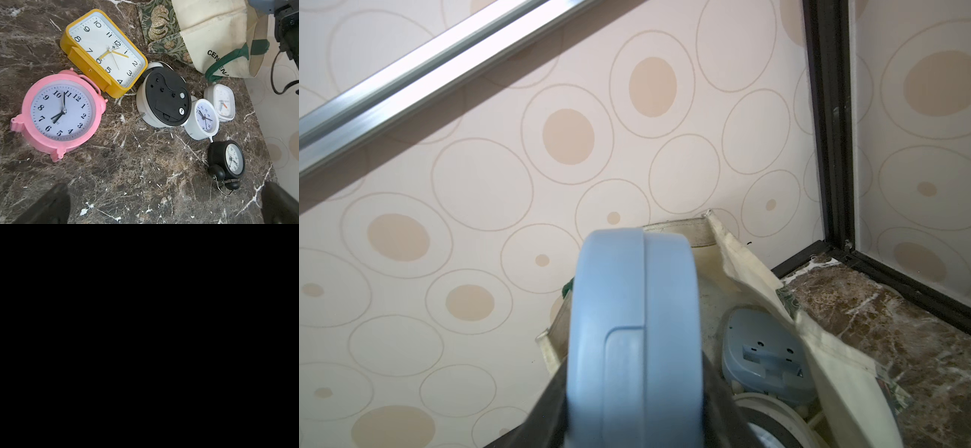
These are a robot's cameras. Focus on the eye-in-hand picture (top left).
Tell me the sideways distance I'd have to cover to line up with the canvas bag at 208,9. Roughly is fine. Right: 95 millimetres
Measure the gap from the fingertips to the pink clock at 61,112. Roughly is fine. 244 millimetres
Along the line the hand is pointing, how far ahead of the fingertips does the canvas bag at 208,9 lie? Roughly is fine. 385 millimetres
